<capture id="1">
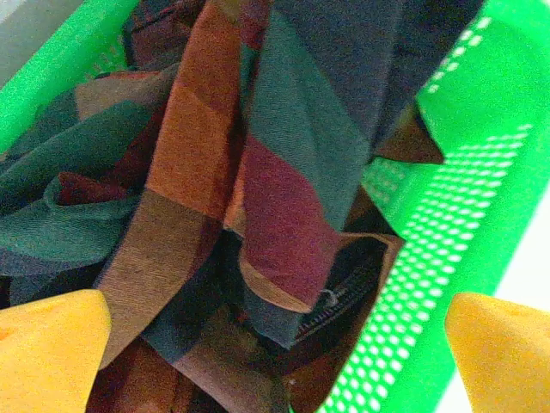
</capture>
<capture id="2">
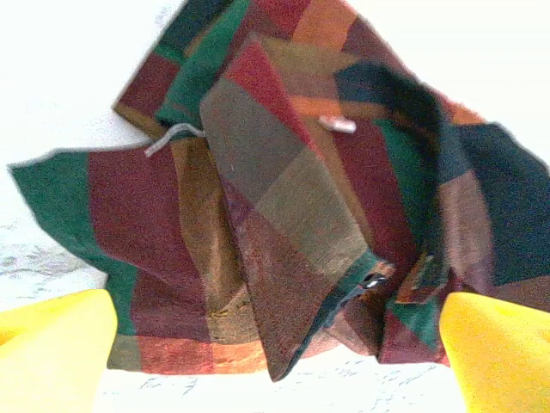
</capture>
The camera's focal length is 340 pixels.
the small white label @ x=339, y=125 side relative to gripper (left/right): right
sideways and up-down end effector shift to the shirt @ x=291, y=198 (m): 0.006 right, then 0.003 up
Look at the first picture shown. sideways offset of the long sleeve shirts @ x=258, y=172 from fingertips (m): 0.007 left
